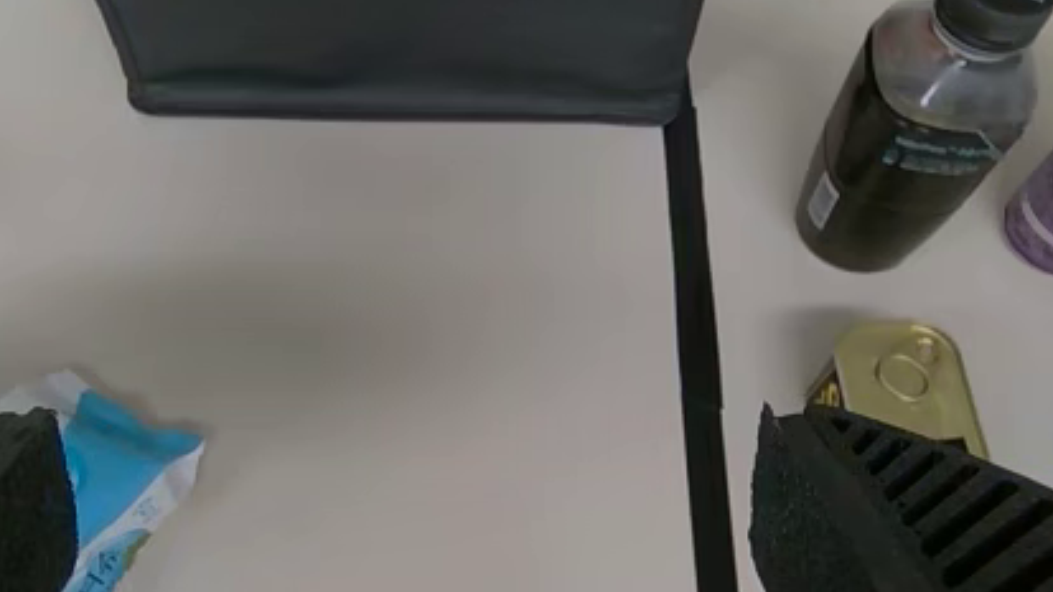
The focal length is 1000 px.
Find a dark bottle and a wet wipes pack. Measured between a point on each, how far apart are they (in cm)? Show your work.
Dark bottle: at (937, 95), depth ≈ 39.5 cm
Wet wipes pack: at (130, 468), depth ≈ 41.2 cm
Offset in the image plane ≈ 35.9 cm
Depth offset = 41.2 - 39.5 = 1.7 cm
Total distance = sqrt(offset in the image plane^2 + depth offset^2) = sqrt(35.9^2 + 1.7^2) = 35.9 cm
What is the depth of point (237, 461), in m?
0.46
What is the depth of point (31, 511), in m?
0.10
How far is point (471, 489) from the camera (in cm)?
45.5
